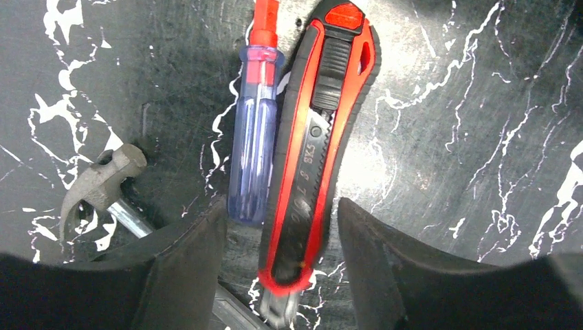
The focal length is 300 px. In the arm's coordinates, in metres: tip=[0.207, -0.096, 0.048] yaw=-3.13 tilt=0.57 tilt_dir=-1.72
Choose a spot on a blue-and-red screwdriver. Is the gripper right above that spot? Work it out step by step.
Blue-and-red screwdriver: at (262, 58)
Where the gripper would land: (281, 203)
Offset right in the image ≈ -0.007 m
Offset up in the image ≈ 0.069 m
Image right, in the arm's axes = (cos(yaw), sin(yaw)) = (cos(-3.13), sin(-3.13)) = (-1.000, -0.012)
Image up, in the arm's axes = (-sin(yaw), cos(yaw)) = (0.012, -1.000)
Move = offset right × image right + offset up × image up = -0.007 × (-1.000, -0.012) + 0.069 × (0.012, -1.000) = (0.008, -0.069) m
Goal = tip + move = (0.207, -0.096) + (0.008, -0.069) = (0.215, -0.165) m
Length of the move = √(0.008² + (-0.069)²) = 0.069 m
Lined up (within 0.02 m)? 0.069 ≥ 0.02, so no
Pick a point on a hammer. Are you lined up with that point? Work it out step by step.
Hammer: at (95, 188)
Where the gripper would land: (281, 203)
Offset right in the image ≈ -0.097 m
Offset up in the image ≈ 0.005 m
Image right, in the arm's axes = (cos(yaw), sin(yaw)) = (cos(-3.13), sin(-3.13)) = (-1.000, -0.012)
Image up, in the arm's axes = (-sin(yaw), cos(yaw)) = (0.012, -1.000)
Move = offset right × image right + offset up × image up = -0.097 × (-1.000, -0.012) + 0.005 × (0.012, -1.000) = (0.097, -0.004) m
Goal = tip + move = (0.207, -0.096) + (0.097, -0.004) = (0.304, -0.100) m
Length of the move = √(0.097² + (-0.004)²) = 0.097 m
Lined up (within 0.02 m)? 0.097 ≥ 0.02, so no
